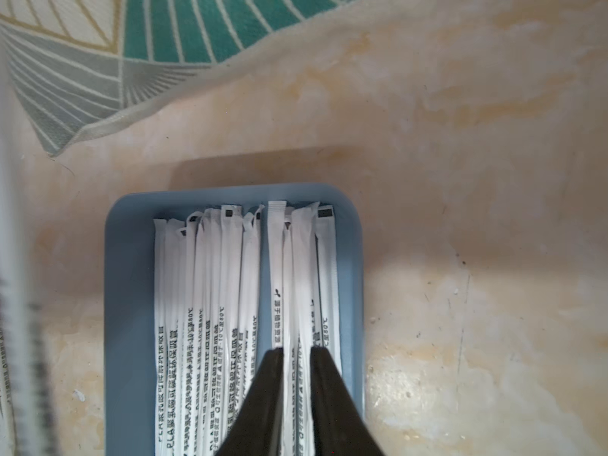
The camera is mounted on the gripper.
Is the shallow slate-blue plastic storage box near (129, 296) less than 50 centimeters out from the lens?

Yes.

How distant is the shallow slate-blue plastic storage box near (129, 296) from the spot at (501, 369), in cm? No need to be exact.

27 centimeters.

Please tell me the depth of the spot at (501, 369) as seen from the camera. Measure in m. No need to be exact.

0.16 meters.

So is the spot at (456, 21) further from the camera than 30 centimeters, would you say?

No.

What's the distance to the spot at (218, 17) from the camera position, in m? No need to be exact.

0.10 meters.

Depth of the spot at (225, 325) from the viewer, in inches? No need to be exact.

8 inches.

